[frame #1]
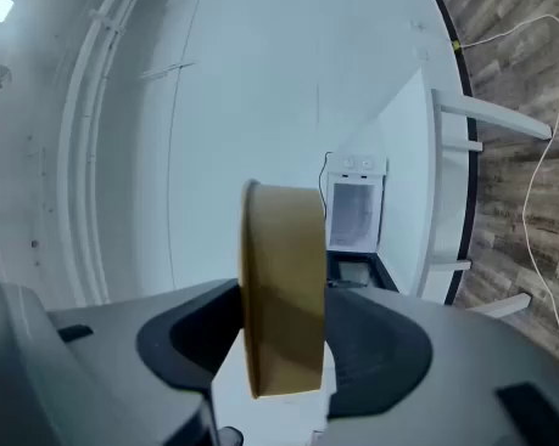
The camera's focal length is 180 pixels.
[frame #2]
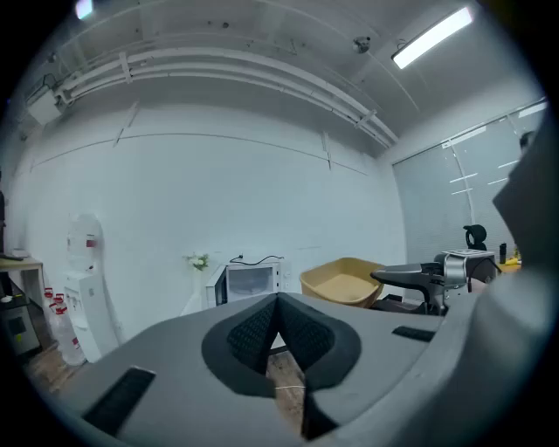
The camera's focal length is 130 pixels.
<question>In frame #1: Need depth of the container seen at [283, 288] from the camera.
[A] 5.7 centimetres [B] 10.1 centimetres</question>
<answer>[B]</answer>
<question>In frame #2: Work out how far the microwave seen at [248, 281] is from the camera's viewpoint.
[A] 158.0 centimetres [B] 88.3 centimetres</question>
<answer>[B]</answer>
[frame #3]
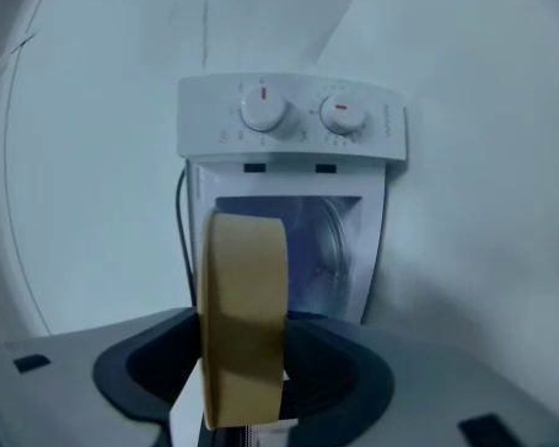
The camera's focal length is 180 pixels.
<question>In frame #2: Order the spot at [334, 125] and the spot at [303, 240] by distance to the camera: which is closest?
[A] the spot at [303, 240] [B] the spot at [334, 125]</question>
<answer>[A]</answer>
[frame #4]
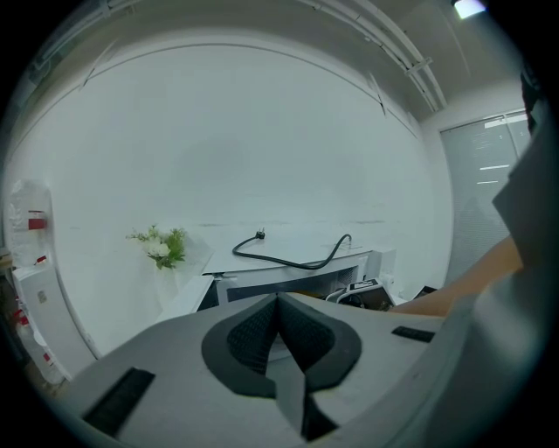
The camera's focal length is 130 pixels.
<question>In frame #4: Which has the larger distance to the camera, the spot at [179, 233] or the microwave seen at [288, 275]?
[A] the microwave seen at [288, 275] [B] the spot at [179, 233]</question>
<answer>[B]</answer>
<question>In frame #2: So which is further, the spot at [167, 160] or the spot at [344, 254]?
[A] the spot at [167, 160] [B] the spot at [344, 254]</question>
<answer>[B]</answer>
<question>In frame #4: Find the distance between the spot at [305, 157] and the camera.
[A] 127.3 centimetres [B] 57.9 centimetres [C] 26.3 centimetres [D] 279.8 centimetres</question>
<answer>[B]</answer>
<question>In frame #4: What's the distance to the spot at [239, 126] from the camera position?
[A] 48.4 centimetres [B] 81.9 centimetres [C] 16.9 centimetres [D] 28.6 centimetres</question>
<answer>[A]</answer>
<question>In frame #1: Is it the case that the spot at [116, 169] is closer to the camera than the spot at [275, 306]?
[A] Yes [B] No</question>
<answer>[B]</answer>
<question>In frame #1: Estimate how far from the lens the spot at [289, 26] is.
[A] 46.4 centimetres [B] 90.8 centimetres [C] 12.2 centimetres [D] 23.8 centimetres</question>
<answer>[B]</answer>
